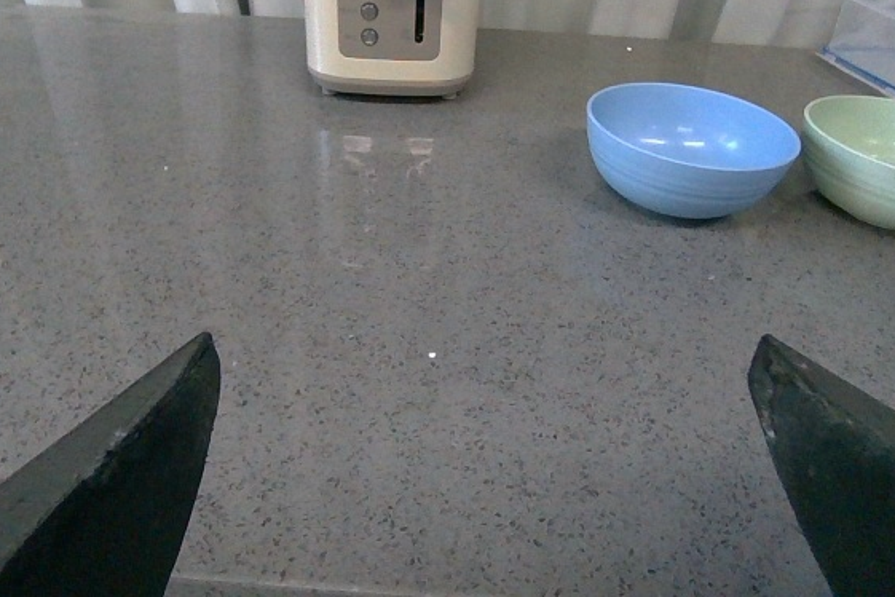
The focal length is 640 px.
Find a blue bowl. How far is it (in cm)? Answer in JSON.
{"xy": [723, 146], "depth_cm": 45.2}
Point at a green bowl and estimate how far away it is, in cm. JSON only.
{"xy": [875, 193], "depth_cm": 38.8}
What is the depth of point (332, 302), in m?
0.335
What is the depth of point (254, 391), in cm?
28.1
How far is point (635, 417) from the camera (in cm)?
27.7
